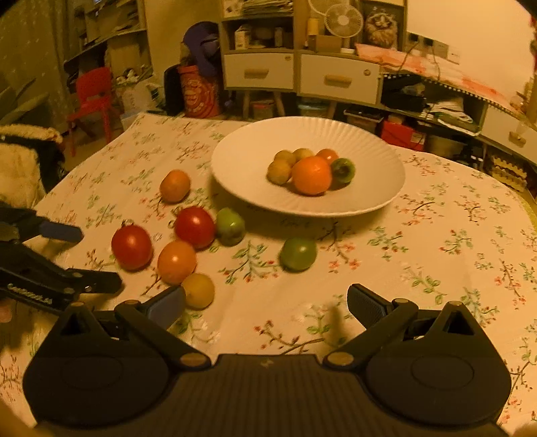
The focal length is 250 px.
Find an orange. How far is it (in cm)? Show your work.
Position in the image: (312, 173)
Endpoints: (292, 180), (330, 172)
Span in pixels = sqrt((330 - 292)^2 + (180 - 172)^2) = 39 px
Actual span ≈ 3.9 cm
Distance = focal length * actual span / span in pixels = 250 * 3.9 / 39 = 25.0 cm
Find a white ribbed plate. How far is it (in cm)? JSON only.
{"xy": [241, 160], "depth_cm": 27.7}
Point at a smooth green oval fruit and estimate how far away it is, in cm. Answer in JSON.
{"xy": [344, 170], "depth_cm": 24.0}
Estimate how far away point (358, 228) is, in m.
0.228
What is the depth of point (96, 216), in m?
0.259
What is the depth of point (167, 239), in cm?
23.0
